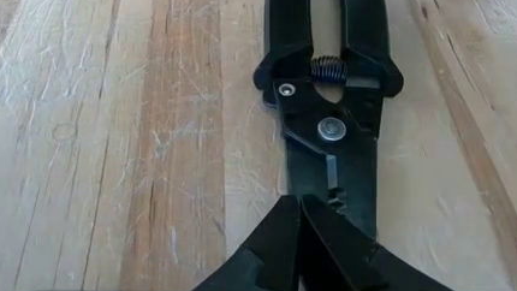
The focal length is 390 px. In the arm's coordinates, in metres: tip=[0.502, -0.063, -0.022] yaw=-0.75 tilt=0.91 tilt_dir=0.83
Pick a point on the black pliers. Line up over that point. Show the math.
Black pliers: pixel (358, 108)
Where the gripper would land: (298, 242)
Offset right in the picture ≈ 0.023 m
Offset up in the picture ≈ 0.046 m
Picture right, in the arm's axes = (cos(yaw), sin(yaw)) = (cos(-0.75), sin(-0.75)) = (0.732, -0.682)
Picture up, in the arm's axes = (-sin(yaw), cos(yaw)) = (0.682, 0.732)
Move = offset right · picture right + offset up · picture up = 0.023 · (0.732, -0.682) + 0.046 · (0.682, 0.732) = (0.048, 0.018) m
Goal = tip + move = (0.502, -0.063) + (0.048, 0.018) = (0.550, -0.045) m
Distance to move = √(0.048² + 0.018²) = 0.051 m
Lined up already (within 0.02 m)? 0.051 ≥ 0.02, so no
